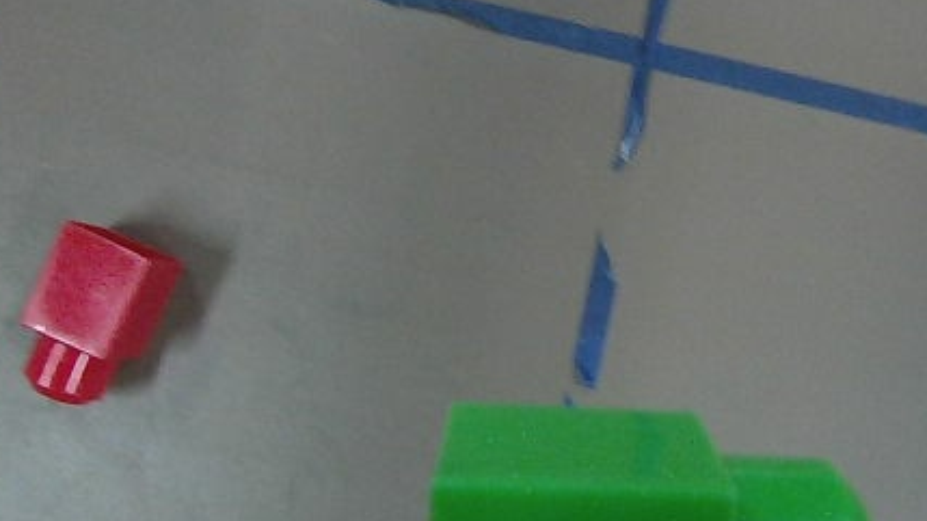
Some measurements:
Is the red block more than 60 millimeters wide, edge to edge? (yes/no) no
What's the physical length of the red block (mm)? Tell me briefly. In real life, the red block is about 58 millimeters long.
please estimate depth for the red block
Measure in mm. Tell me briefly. The red block appears at a camera distance of 325 millimeters.
